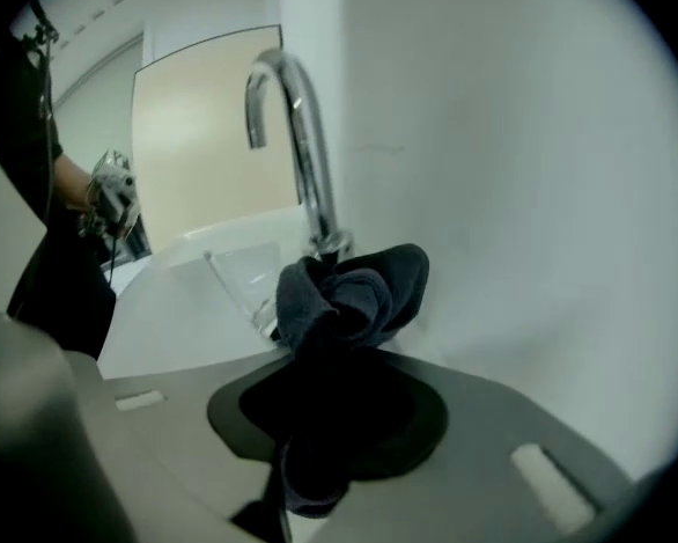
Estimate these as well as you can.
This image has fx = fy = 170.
[request] The surface at (226, 230) vs the surface at (263, 160), which is nearer the lens? Answer in JSON.
[reply] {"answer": "surface at (226, 230)"}
[request] The surface at (193, 166) vs the surface at (193, 294), which is nearer the lens? Answer in JSON.
[reply] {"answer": "surface at (193, 294)"}
[request] What's the depth to the surface at (289, 175) (m)? Answer in JSON.
[reply] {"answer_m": 0.765}
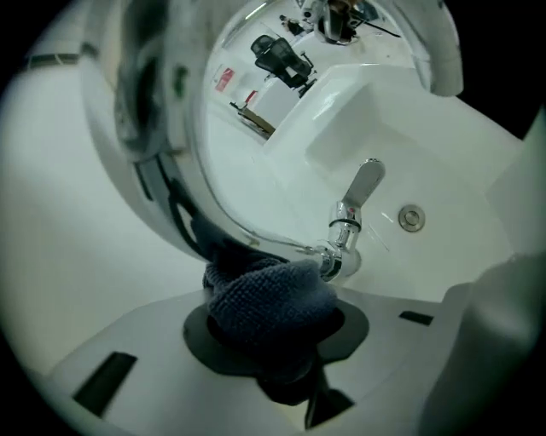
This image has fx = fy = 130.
[request] The lever handle at (366, 186) vs the surface at (315, 105), which is nearer the lens? Answer in JSON.
[reply] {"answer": "lever handle at (366, 186)"}
[request] The surface at (248, 193) vs the surface at (289, 191), which is nearer the lens? Answer in JSON.
[reply] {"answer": "surface at (248, 193)"}
[request] What's the depth to the surface at (323, 132) (m)? Answer in JSON.
[reply] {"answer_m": 0.323}
